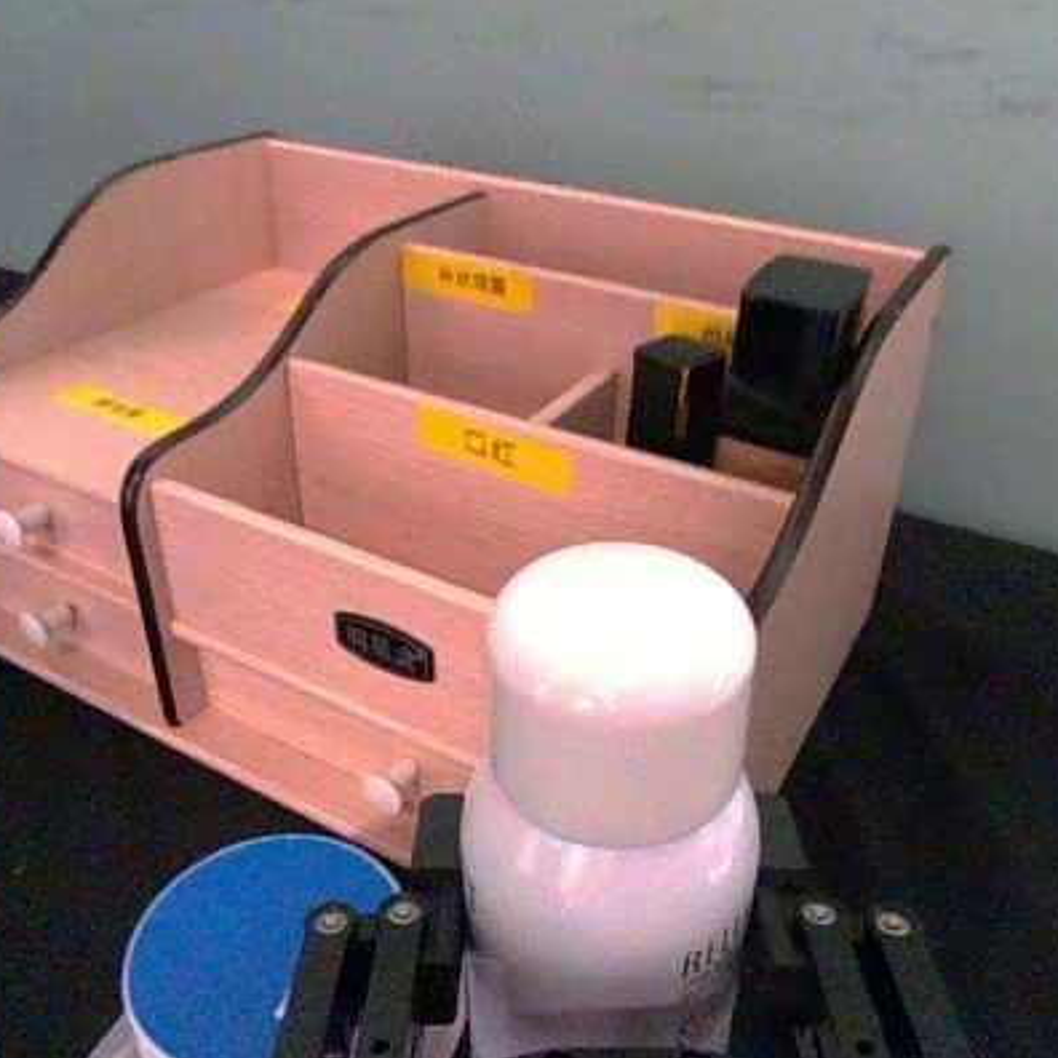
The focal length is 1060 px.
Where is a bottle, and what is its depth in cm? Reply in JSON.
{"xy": [610, 808], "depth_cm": 12.5}
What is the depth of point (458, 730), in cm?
26.1
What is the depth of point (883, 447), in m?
0.310
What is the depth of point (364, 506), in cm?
32.6
